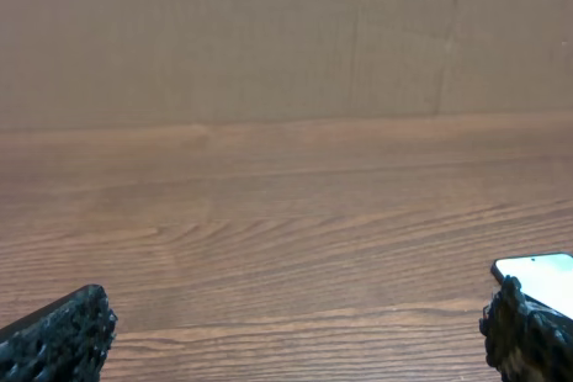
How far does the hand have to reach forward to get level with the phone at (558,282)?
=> Around 178 millimeters
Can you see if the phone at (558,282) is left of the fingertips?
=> No
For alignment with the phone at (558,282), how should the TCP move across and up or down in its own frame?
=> Right: 205 millimeters, then down: 155 millimeters
